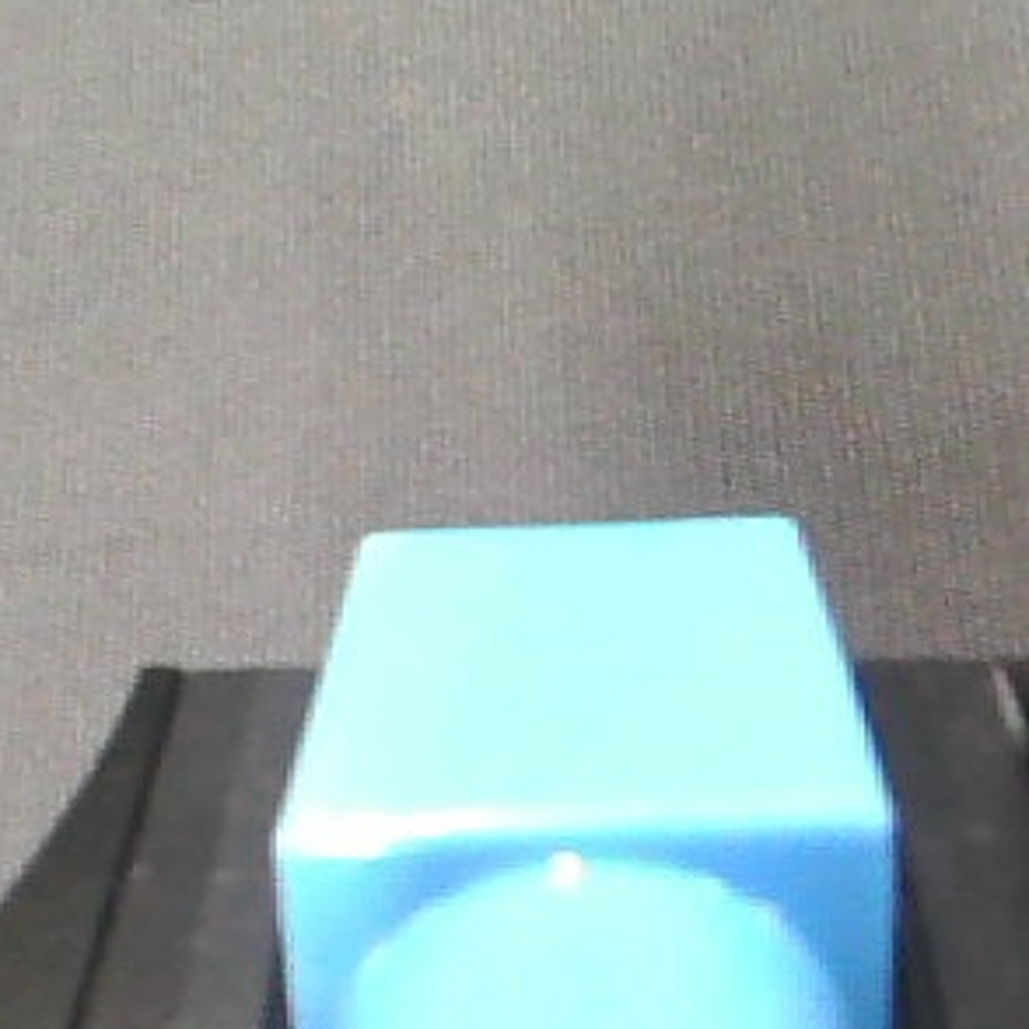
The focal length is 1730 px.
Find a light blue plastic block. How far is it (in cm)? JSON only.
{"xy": [593, 880], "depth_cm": 8.3}
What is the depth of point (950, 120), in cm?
33.2
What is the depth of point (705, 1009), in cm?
7.7
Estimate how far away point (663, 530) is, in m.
0.112
